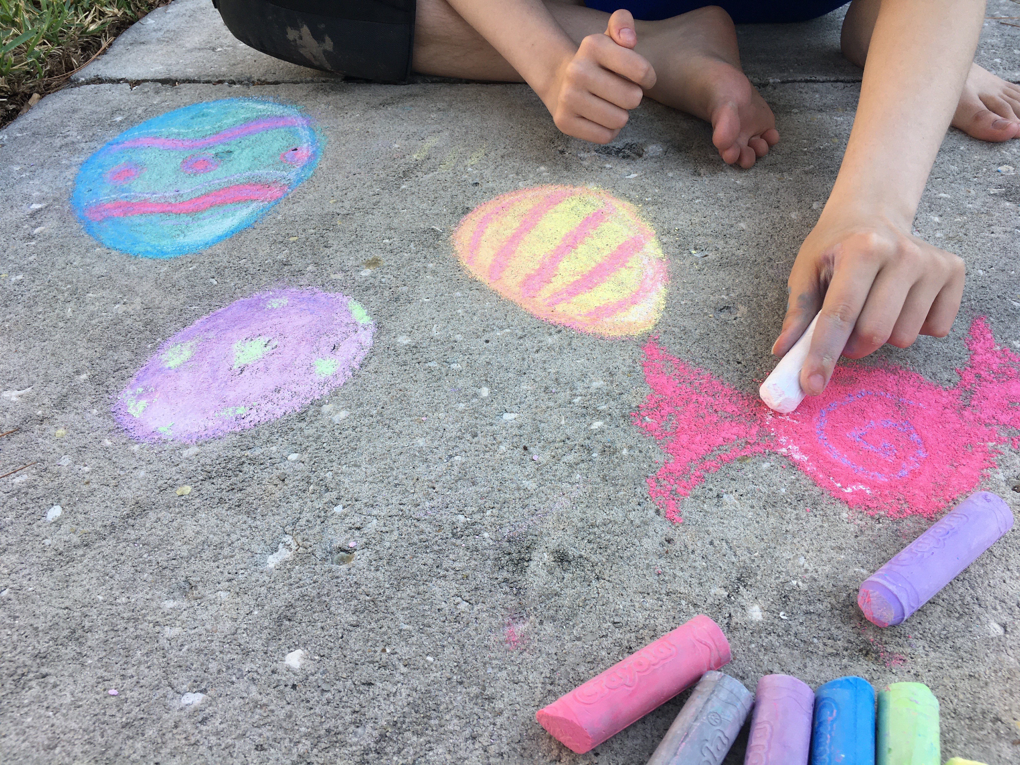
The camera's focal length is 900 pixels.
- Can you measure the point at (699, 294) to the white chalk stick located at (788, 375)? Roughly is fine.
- Roughly 0.11 m
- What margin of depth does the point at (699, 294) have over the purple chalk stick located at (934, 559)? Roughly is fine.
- Roughly 0.17 m
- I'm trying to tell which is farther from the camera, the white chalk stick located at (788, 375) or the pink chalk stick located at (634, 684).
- The white chalk stick
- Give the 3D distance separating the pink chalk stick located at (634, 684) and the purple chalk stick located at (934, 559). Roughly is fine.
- Roughly 0.17 m
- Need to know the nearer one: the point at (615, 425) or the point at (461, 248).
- The point at (615, 425)
